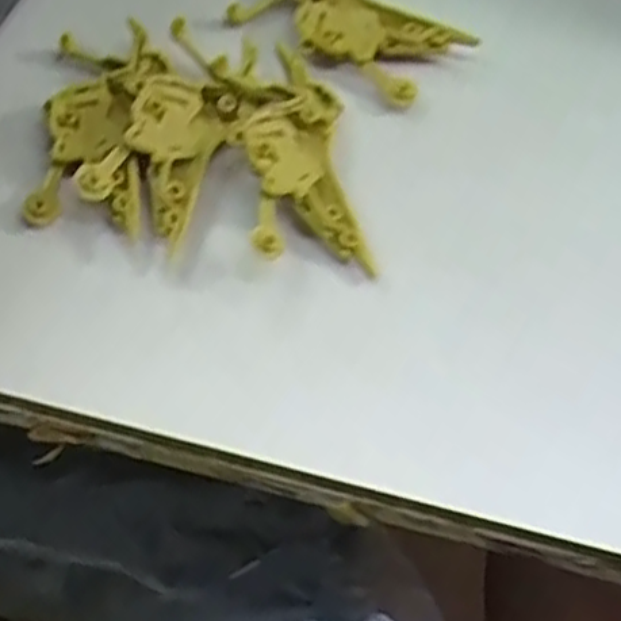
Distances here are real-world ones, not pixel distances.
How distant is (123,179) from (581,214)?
0.203 metres

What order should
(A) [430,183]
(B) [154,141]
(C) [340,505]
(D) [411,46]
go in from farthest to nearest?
(A) [430,183] > (D) [411,46] > (B) [154,141] > (C) [340,505]

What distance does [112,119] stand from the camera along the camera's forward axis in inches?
13.61

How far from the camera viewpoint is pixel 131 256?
0.331m

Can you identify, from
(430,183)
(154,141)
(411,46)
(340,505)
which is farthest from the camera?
(430,183)

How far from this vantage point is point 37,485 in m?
0.389

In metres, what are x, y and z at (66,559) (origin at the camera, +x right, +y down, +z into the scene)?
(-0.113, 0.115, 0.399)

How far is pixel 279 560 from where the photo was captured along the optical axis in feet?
1.253

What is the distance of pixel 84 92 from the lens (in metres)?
0.353

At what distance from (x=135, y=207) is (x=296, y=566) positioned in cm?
16.9

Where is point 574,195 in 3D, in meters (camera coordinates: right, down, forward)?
(0.118, -0.051, 0.398)

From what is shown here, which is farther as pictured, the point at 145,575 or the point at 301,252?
the point at 145,575

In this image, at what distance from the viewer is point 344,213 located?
1.094 feet

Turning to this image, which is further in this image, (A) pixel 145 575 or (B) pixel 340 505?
(A) pixel 145 575

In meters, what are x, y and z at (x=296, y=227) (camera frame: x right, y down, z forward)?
(-0.005, -0.032, 0.337)

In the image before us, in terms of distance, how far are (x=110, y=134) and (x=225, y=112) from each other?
47 millimetres

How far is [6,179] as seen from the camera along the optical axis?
34.7 cm

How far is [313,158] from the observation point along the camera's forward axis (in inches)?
13.54

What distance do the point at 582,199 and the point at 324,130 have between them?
124 mm

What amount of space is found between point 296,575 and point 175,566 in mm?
58

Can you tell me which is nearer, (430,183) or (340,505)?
(340,505)

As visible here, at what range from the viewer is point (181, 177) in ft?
1.110
